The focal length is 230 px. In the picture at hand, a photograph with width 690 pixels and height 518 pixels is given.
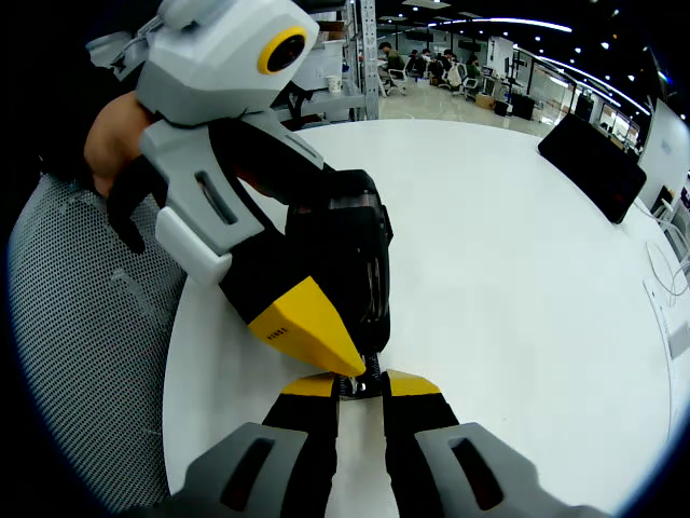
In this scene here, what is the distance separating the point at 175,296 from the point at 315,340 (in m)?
0.20

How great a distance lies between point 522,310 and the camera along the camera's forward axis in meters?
0.14

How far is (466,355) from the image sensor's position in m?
0.13

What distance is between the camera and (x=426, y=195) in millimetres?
223

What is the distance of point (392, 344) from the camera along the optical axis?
13.6 centimetres

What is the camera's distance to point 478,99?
9.549 ft

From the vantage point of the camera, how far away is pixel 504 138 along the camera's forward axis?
13.49 inches

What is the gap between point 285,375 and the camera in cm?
12.8

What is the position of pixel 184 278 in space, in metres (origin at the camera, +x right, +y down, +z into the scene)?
(-0.184, 0.015, 0.201)

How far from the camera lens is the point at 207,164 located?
6.9 centimetres

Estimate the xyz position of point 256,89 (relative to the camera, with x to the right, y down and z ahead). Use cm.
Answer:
(-4.6, -8.4, 7.8)

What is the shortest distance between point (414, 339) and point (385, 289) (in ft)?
0.19

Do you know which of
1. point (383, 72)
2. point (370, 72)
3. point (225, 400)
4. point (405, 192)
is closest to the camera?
point (225, 400)

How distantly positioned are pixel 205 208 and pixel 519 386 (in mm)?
190

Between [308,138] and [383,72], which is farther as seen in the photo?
[383,72]

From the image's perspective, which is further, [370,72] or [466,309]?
[370,72]

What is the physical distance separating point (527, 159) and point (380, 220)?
1.313 ft
